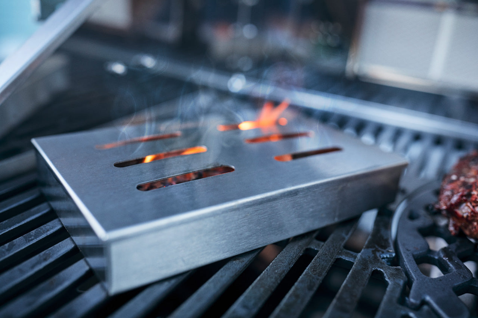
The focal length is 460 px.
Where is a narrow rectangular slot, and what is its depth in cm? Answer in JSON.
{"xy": [185, 178], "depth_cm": 28.5}
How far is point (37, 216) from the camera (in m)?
0.270
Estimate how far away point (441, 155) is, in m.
0.413
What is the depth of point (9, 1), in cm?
36.8
